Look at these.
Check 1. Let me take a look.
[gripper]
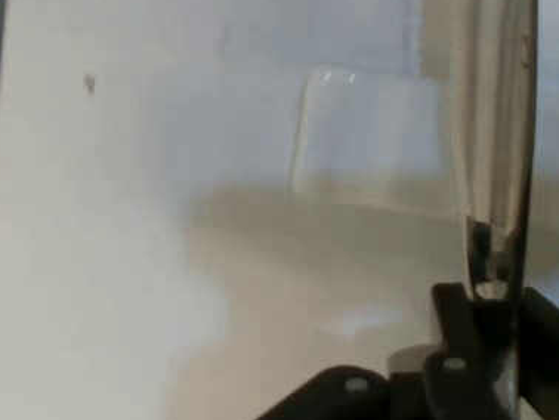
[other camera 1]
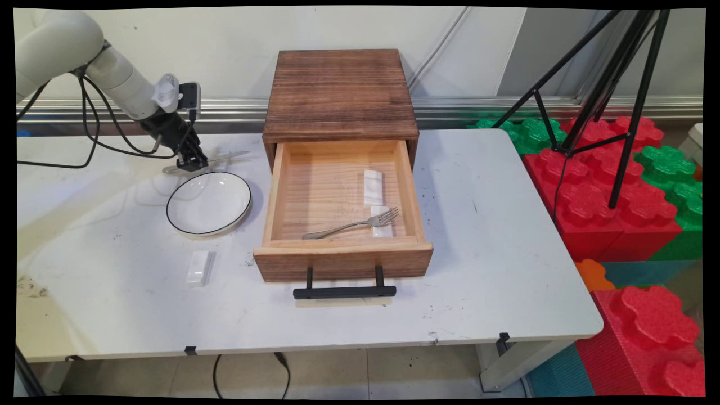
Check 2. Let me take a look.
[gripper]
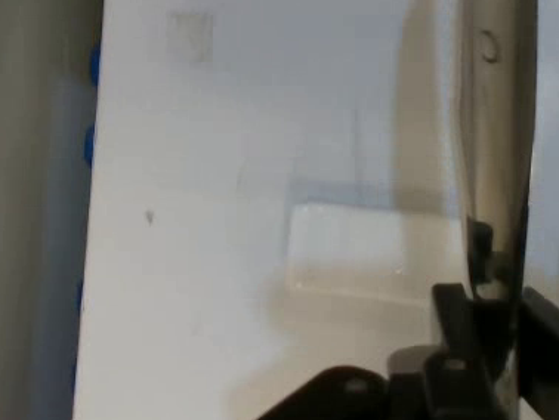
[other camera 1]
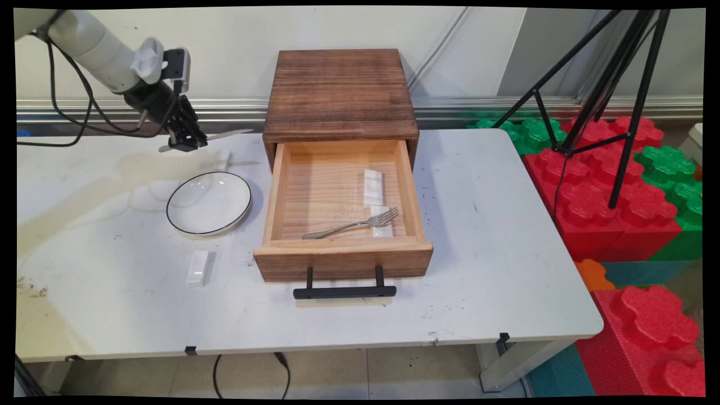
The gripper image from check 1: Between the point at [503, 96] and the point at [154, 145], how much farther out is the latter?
0.072 meters
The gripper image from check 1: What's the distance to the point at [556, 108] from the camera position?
0.206 meters
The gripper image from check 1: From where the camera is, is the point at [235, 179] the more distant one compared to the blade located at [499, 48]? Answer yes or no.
Yes
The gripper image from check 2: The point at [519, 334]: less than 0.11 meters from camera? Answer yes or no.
No
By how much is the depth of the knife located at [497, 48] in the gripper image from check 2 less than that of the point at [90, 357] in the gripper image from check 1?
0.086 meters
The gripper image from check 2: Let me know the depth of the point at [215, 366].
0.346 meters
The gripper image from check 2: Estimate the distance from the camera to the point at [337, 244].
0.324 meters
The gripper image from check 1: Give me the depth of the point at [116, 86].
0.243 meters
